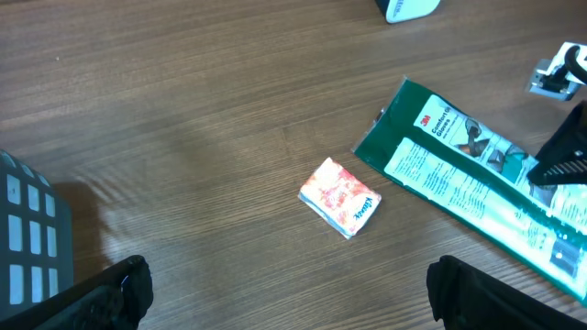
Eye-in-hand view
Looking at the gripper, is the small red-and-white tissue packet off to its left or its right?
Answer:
Right.
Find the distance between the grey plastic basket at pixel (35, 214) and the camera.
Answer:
253 millimetres.
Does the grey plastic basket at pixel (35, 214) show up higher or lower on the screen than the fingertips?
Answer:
Higher.
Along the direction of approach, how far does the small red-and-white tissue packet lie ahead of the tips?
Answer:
198 millimetres.
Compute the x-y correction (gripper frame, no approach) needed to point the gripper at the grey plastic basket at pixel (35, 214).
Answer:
Left 222 millimetres, down 76 millimetres.
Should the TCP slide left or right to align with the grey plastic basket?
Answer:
Left.
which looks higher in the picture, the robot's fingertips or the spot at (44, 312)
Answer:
The robot's fingertips.
